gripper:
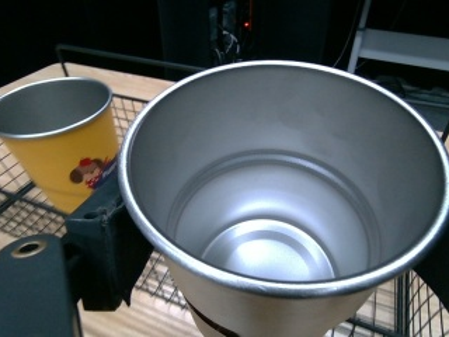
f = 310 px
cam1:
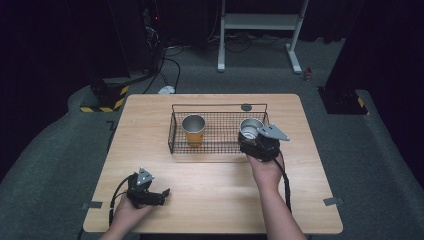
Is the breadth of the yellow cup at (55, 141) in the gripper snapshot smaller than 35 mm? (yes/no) No
